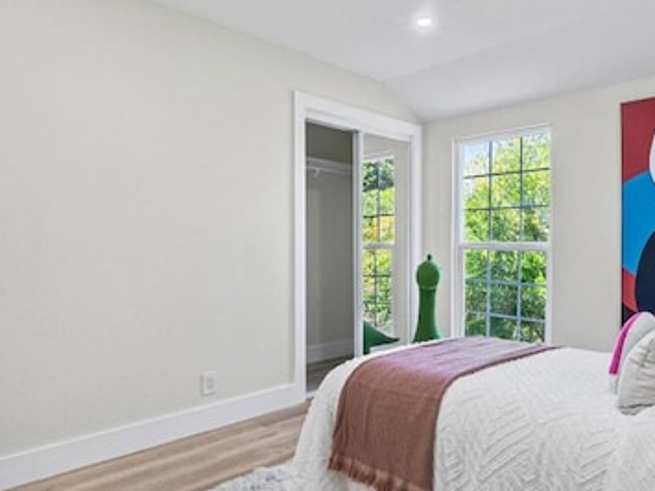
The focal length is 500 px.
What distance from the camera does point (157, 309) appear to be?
2973 millimetres

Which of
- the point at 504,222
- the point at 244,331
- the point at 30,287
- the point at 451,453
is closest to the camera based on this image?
the point at 451,453

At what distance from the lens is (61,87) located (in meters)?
2.67

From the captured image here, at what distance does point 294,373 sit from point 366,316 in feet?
3.71

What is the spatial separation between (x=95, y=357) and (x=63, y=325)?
9.0 inches

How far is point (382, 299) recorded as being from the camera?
177 inches

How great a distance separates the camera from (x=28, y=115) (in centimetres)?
258

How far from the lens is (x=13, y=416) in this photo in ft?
8.28

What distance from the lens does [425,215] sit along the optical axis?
4464mm

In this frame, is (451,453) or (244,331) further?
(244,331)

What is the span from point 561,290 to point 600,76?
4.94ft

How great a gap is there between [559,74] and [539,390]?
264cm

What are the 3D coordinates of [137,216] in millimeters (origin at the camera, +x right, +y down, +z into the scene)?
(-1018, -155, 2904)

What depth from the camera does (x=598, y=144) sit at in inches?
130

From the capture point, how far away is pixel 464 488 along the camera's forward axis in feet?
4.55

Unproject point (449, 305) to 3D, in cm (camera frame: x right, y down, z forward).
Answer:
(109, 53, 433)

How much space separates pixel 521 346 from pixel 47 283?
7.43 feet

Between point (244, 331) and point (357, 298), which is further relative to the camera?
point (357, 298)

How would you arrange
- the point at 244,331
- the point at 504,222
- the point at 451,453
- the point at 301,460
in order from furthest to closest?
the point at 504,222 > the point at 244,331 > the point at 301,460 > the point at 451,453

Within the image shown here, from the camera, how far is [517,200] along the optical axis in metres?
3.86

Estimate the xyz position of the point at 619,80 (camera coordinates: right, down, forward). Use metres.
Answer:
(1.96, -1.10, 3.16)

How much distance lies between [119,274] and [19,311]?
47 centimetres

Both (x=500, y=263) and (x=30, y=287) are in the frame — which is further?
(x=500, y=263)
